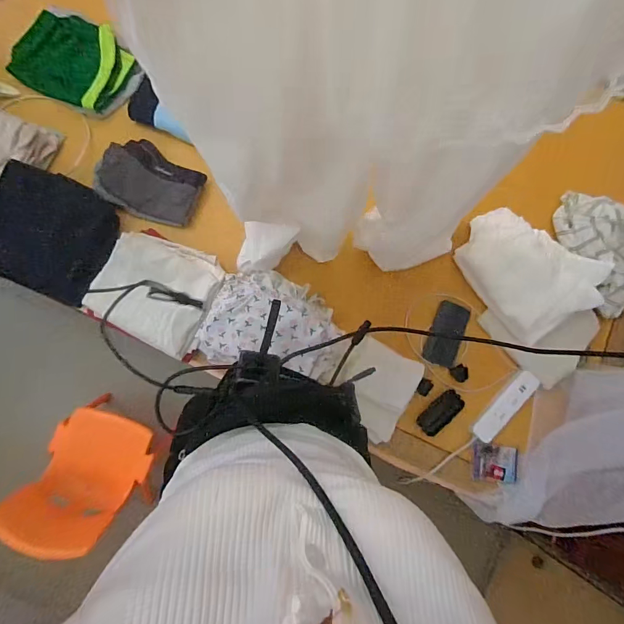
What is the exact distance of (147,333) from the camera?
0.804 metres

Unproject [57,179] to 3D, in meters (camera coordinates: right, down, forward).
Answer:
(-0.567, -0.295, 0.873)

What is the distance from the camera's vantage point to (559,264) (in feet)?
2.793

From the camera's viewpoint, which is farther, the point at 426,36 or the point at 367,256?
the point at 367,256

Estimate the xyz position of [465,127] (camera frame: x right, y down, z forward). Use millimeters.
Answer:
(139, -167, 356)

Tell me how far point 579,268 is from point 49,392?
1.412 meters

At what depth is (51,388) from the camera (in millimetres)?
1142

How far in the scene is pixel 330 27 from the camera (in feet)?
0.938

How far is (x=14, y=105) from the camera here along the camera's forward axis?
85.7 centimetres

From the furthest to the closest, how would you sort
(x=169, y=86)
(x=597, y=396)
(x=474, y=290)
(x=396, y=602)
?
(x=474, y=290), (x=597, y=396), (x=169, y=86), (x=396, y=602)

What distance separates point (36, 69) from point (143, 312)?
65.4 centimetres

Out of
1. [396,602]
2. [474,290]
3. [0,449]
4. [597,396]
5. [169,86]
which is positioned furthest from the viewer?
[0,449]

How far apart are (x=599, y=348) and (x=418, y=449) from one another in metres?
0.478

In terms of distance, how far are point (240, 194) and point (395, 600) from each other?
1.573ft

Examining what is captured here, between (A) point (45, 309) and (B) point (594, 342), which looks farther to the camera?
(A) point (45, 309)

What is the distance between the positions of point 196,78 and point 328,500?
34.3cm

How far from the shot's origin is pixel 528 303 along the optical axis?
2.761 feet

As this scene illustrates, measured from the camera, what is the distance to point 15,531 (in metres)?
0.932

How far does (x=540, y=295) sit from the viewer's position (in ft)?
2.769

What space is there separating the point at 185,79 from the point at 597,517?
90.0 centimetres

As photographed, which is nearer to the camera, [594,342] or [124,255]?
[124,255]

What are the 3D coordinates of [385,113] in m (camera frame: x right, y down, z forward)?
(0.066, -0.179, 0.354)

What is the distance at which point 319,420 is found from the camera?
0.494m
